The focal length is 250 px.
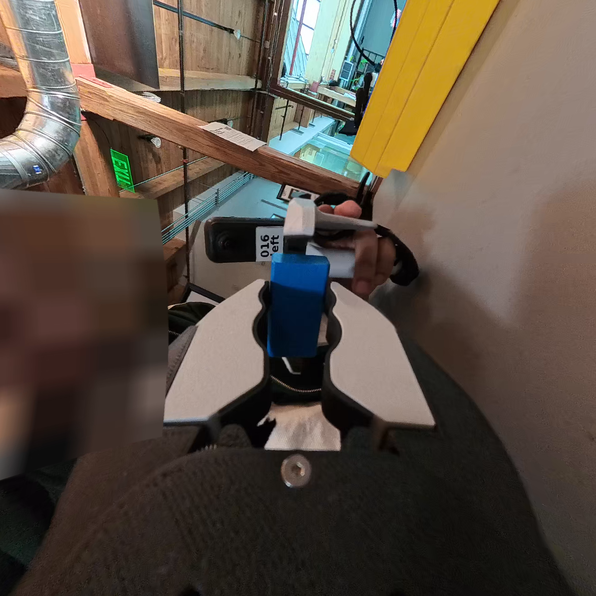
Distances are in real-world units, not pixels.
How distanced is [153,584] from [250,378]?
42 millimetres

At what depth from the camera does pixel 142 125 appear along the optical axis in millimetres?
1879

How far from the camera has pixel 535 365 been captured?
100mm

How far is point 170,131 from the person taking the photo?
1859 millimetres

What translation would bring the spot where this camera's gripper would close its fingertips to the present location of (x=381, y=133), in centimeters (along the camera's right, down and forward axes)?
(13.1, -25.3, 24.9)

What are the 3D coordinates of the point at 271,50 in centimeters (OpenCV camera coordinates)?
(-51.3, -483.8, 489.3)

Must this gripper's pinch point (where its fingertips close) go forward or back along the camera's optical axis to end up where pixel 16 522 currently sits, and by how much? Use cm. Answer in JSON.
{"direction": "forward", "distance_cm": 7.6}

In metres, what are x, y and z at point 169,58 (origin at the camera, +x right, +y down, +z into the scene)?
(-1.632, -3.053, 3.188)

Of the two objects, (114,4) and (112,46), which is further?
(112,46)

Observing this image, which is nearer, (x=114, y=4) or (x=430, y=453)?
(x=430, y=453)

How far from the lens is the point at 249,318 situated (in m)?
0.10

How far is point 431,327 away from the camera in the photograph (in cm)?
18.1

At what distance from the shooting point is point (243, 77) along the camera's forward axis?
15.183 feet

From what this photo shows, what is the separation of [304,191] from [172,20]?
325.8cm

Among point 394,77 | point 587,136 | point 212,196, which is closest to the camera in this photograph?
point 587,136

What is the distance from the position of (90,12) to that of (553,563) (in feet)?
9.77

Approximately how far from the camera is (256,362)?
0.08 m

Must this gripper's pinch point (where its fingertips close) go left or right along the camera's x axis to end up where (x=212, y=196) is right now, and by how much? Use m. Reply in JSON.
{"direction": "left", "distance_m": 1.585}

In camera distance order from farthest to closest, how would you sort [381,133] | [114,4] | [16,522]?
[114,4] → [381,133] → [16,522]

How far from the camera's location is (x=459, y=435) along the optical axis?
6.1cm

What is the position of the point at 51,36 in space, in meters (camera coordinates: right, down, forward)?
(-1.385, -1.472, 1.407)

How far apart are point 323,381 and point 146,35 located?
8.778ft

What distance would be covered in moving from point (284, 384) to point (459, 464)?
1.083 ft

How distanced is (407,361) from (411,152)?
17.48 inches

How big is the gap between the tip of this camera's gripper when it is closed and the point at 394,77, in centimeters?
38.7

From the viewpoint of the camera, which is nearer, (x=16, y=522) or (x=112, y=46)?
(x=16, y=522)

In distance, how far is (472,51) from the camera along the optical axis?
1.069ft
